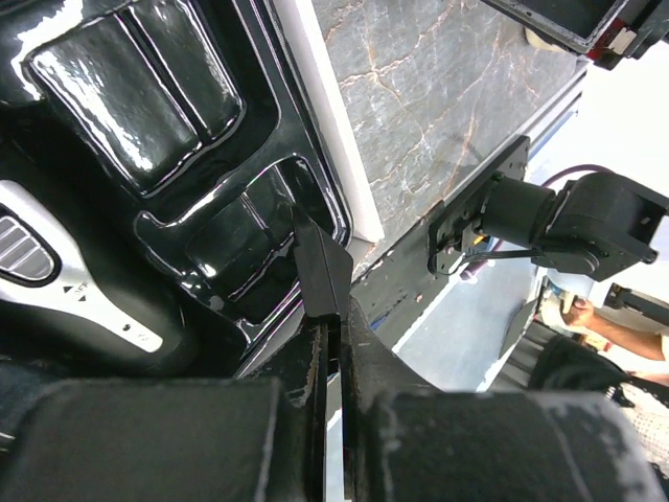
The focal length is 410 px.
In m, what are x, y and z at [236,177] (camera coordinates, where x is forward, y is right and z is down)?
(0.136, -0.034, -0.025)

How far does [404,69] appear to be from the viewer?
263 millimetres

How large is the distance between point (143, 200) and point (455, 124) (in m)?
0.287

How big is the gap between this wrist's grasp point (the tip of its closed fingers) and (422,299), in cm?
27.7

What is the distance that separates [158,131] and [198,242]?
3.8cm

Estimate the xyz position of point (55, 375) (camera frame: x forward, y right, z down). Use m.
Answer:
(0.114, -0.080, 0.035)

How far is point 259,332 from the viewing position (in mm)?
168

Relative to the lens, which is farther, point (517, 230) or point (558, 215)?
point (517, 230)

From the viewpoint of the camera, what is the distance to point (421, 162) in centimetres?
32.3

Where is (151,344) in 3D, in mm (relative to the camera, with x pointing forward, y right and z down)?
(137, -64, 31)

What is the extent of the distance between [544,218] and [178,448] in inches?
15.68

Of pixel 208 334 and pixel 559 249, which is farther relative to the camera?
pixel 559 249

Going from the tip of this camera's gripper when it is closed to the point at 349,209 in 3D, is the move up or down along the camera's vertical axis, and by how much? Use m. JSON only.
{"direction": "up", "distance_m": 0.037}

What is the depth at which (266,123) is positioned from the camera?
0.136 m

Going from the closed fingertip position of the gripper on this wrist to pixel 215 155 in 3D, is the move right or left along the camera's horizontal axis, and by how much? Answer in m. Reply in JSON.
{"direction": "left", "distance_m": 0.038}

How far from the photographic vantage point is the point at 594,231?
329mm

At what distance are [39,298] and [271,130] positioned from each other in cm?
8.3

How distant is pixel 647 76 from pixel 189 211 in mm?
643

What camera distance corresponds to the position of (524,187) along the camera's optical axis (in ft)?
1.299

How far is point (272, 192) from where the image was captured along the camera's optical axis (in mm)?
155

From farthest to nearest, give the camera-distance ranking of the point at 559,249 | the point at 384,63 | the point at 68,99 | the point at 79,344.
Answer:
1. the point at 559,249
2. the point at 384,63
3. the point at 79,344
4. the point at 68,99

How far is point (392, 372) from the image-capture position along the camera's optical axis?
0.080 metres

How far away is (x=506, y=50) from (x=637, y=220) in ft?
0.601

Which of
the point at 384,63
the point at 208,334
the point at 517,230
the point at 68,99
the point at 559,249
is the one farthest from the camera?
the point at 517,230

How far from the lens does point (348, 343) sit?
9.8 cm

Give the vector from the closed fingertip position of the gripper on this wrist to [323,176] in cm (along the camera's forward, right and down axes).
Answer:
(1.1, -0.5, -4.9)
